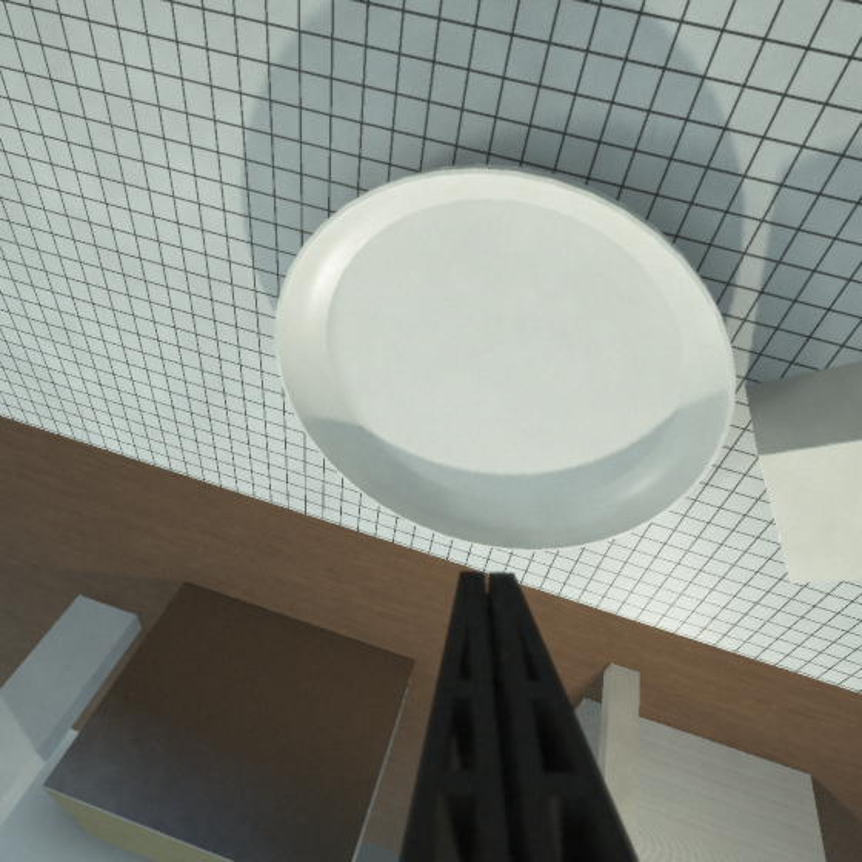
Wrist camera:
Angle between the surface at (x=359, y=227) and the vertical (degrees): 55
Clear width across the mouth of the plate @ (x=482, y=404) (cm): 20.9
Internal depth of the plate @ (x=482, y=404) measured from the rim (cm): 2.1
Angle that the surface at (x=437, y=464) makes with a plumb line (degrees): 90
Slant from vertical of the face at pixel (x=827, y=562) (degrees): 90
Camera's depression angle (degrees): 46
